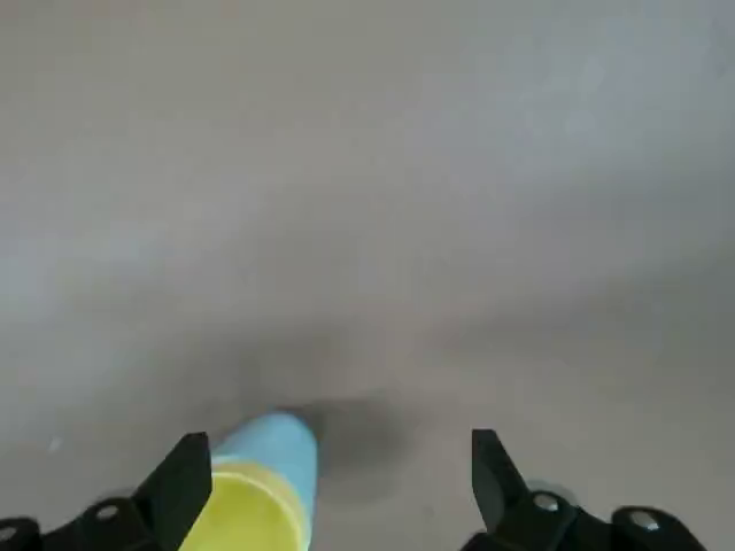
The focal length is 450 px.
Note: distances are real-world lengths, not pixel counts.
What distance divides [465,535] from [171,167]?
1.077ft

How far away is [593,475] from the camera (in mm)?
302

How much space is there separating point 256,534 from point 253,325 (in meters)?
0.134

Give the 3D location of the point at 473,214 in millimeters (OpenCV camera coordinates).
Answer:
(68, -41, 290)

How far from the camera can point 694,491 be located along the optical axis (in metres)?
0.299

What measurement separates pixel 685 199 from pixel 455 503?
253 mm

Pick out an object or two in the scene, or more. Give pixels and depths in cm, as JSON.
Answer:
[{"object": "yellow cup", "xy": [246, 510], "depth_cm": 21.5}]

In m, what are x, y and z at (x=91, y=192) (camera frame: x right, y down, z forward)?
(-0.192, -0.059, 0.305)

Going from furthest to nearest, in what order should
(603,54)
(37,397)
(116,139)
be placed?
(37,397), (116,139), (603,54)

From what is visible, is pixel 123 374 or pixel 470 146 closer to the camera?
pixel 470 146

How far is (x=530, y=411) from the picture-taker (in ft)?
0.987

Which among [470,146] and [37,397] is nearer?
[470,146]

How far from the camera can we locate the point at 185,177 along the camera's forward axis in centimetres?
30.0

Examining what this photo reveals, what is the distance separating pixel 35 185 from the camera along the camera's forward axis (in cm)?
30.7

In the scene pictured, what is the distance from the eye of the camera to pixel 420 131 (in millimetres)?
287

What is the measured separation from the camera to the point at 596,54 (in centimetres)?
27.5

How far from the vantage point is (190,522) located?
12.3cm

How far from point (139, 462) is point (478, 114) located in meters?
0.341
